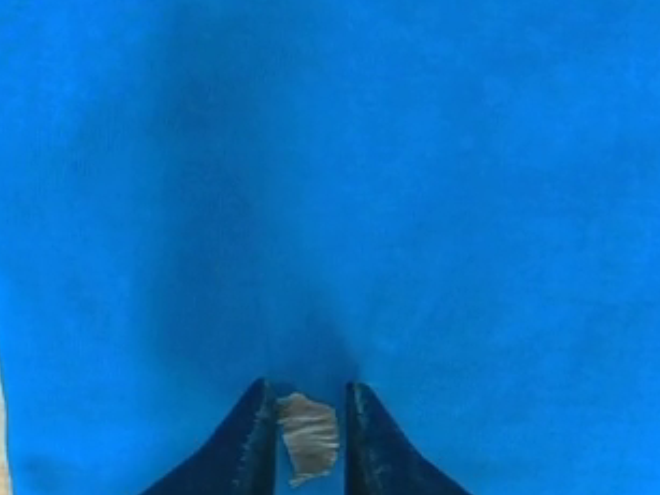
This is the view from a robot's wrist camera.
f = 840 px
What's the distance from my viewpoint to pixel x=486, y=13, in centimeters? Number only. 12.5
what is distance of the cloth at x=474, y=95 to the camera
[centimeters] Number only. 12.9
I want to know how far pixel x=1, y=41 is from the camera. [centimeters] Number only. 12.1
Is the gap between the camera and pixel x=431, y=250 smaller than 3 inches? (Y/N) N
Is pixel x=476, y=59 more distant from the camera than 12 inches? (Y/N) N
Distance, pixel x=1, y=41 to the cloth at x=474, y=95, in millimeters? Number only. 70
